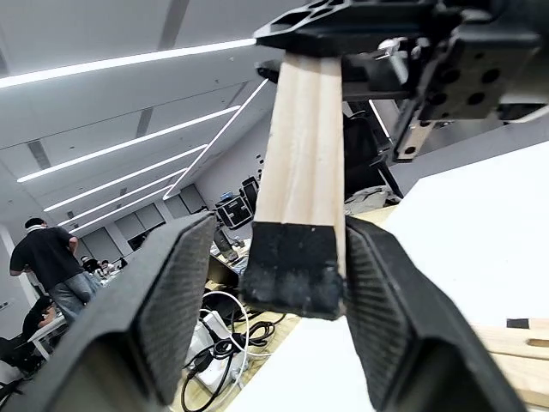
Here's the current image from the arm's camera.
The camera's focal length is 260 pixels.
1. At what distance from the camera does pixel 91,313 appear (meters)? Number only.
0.053
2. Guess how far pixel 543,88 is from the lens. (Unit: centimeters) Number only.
13.2
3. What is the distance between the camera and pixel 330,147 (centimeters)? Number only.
10.1
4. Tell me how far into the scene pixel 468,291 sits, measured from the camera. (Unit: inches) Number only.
15.5
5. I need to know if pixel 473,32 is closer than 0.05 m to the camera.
No.
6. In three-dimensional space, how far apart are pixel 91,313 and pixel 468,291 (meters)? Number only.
0.486
